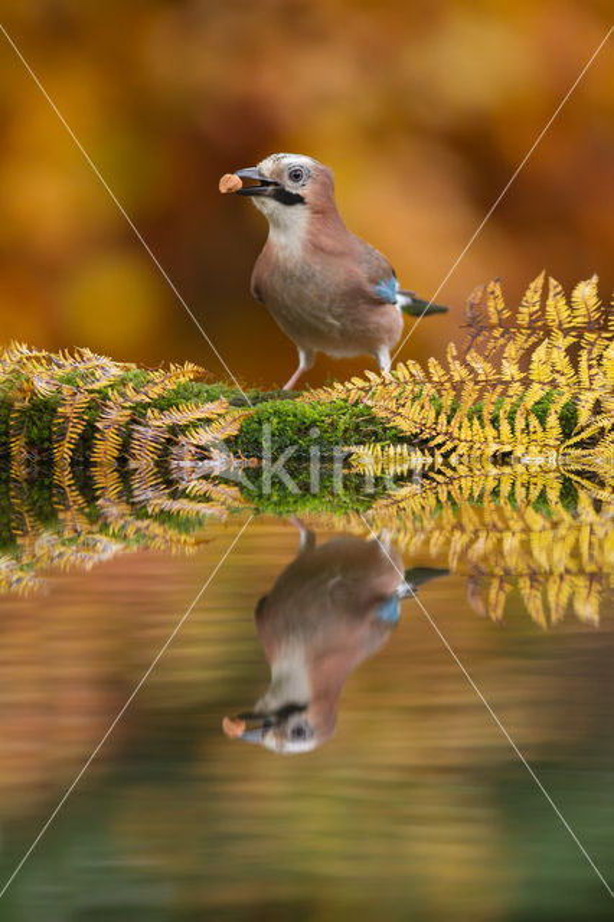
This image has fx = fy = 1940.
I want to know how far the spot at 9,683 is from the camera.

~75.6 cm

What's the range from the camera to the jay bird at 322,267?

~143.2 cm

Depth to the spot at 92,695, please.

~73.9 cm

